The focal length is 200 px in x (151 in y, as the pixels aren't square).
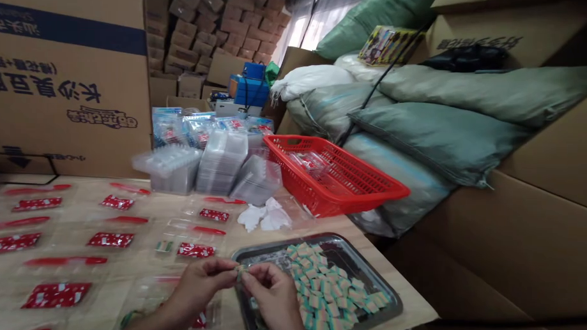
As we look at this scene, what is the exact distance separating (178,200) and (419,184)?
2.429 feet

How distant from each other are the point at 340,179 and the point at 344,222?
0.900 ft

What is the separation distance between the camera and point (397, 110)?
779mm

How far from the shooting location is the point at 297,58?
1264 mm

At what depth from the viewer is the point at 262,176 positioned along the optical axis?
0.548 meters

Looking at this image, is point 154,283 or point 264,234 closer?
point 154,283

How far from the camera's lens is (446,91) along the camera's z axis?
2.493 feet

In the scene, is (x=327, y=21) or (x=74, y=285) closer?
(x=74, y=285)

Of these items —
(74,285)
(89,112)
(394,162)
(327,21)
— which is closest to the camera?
(74,285)

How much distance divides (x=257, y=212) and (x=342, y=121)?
0.620m

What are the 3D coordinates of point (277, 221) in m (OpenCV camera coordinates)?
(-0.046, 0.195, 0.560)

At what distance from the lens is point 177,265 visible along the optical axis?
386 mm

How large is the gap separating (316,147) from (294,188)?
1.154 feet

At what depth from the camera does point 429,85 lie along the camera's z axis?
0.815 meters

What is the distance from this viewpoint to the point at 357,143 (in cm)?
91.5

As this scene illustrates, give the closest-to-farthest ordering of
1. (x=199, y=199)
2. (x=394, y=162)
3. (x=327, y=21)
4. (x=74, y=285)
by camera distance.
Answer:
1. (x=74, y=285)
2. (x=199, y=199)
3. (x=394, y=162)
4. (x=327, y=21)

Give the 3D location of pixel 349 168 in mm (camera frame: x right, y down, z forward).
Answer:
(210, 16, 866)

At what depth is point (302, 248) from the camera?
1.711 ft

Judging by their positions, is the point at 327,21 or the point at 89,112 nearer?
the point at 89,112

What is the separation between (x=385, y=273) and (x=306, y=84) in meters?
1.093

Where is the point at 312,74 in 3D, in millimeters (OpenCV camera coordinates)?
(103, -682, 1134)

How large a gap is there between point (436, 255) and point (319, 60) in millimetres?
1377

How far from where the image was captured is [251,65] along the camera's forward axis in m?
1.586
